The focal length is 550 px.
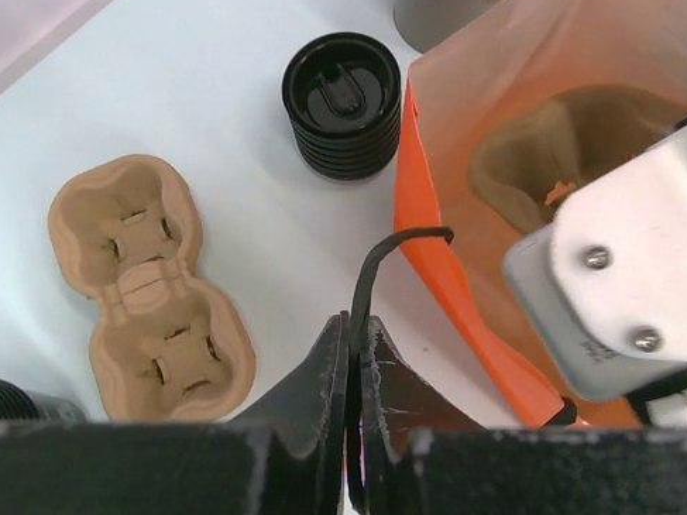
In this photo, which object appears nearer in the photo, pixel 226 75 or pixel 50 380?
pixel 50 380

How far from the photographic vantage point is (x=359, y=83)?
0.432 meters

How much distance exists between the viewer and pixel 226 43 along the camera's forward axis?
0.531 meters

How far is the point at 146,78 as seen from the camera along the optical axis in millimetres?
526

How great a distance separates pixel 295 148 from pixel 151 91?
0.152 metres

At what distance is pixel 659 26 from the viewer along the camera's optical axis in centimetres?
24.2

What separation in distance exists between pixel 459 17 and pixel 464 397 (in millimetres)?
314

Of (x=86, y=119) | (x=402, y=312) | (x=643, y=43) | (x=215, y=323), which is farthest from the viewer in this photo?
(x=86, y=119)

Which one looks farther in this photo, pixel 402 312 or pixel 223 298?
pixel 402 312

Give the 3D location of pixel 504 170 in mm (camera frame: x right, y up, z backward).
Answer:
(85, 46, -287)

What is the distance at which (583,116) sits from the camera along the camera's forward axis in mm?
279

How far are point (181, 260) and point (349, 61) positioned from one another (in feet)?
0.660

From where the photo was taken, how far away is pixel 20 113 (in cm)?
52.4

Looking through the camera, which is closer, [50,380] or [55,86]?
[50,380]

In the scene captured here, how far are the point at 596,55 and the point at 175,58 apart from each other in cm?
39.7

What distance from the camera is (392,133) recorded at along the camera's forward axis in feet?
1.445

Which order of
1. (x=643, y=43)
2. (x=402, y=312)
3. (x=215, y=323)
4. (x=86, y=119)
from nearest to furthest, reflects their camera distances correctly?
1. (x=643, y=43)
2. (x=215, y=323)
3. (x=402, y=312)
4. (x=86, y=119)

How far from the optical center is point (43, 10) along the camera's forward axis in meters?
0.537

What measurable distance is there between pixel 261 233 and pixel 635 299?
0.391 meters

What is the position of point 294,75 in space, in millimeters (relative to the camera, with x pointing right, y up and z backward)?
(-37, 139, -421)

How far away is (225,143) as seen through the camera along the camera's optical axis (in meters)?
0.502

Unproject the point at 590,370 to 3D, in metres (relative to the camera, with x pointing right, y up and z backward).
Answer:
(0.054, -0.025, -0.119)
